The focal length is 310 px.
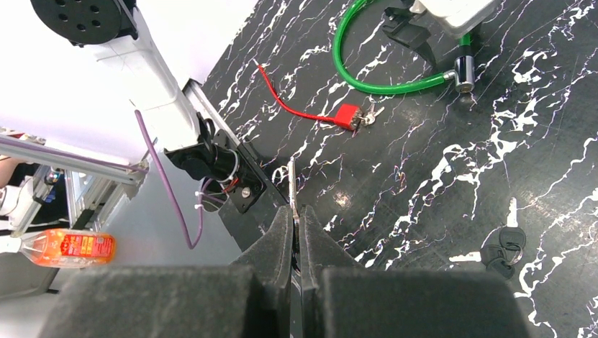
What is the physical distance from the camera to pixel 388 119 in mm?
433

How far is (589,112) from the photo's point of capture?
0.30m

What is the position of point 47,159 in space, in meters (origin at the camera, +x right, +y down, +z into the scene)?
(-0.543, -0.021, 0.669)

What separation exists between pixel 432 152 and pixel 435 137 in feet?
0.07

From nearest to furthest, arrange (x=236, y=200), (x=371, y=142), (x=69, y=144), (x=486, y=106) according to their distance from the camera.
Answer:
(x=486, y=106)
(x=371, y=142)
(x=236, y=200)
(x=69, y=144)

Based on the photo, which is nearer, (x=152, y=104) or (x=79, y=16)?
(x=79, y=16)

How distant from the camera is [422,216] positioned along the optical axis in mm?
371

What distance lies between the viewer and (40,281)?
78.17 inches

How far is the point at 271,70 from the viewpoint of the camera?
0.61 metres

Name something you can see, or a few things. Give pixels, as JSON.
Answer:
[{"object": "thin key", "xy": [291, 185]}]

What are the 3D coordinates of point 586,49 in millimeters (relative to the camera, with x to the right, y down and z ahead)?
(298, -123, 319)

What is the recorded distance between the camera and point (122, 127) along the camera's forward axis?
767 millimetres

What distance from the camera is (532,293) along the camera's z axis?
292 millimetres

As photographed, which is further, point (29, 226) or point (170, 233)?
point (29, 226)

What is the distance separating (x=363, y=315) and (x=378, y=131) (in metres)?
0.43

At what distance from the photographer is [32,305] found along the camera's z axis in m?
2.00

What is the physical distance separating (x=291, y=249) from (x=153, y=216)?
2.385 ft

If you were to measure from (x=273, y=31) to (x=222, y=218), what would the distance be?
0.39 metres
